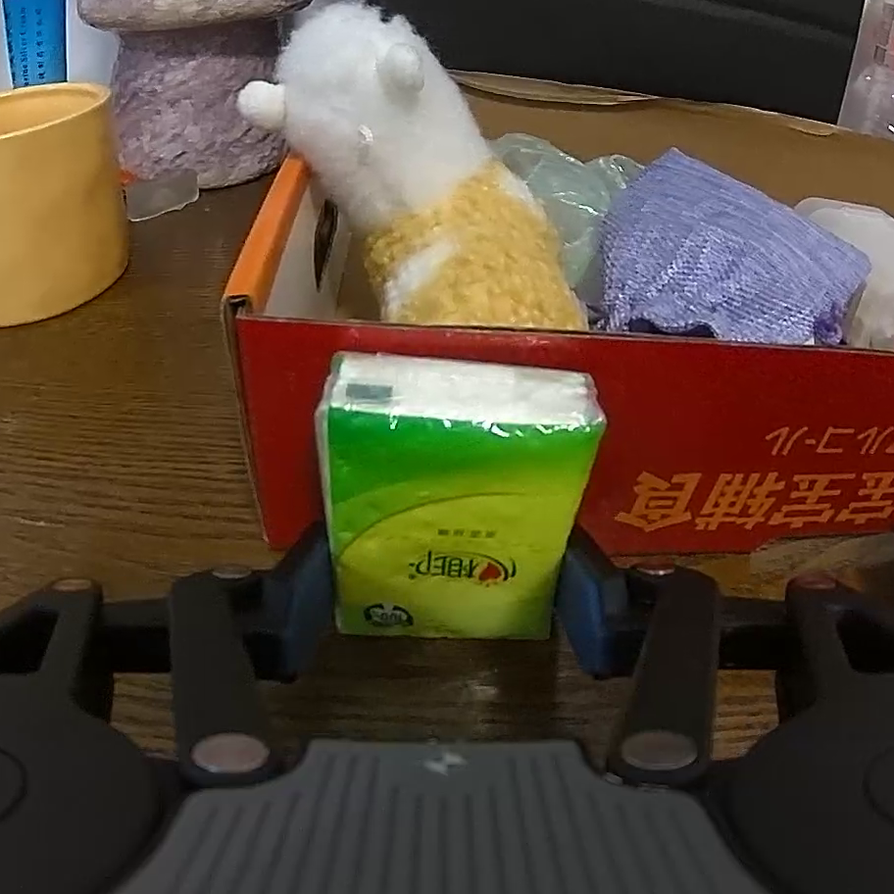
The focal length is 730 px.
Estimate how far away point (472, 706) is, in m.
0.147
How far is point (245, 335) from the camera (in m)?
0.139
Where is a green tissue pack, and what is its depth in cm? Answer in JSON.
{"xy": [453, 470], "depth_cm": 12.4}
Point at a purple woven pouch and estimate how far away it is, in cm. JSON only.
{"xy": [698, 253], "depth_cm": 21.7}
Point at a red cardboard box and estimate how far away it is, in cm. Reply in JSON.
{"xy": [730, 448], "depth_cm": 15.9}
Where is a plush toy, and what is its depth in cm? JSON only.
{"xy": [458, 244], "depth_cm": 19.1}
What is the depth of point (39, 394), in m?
0.223
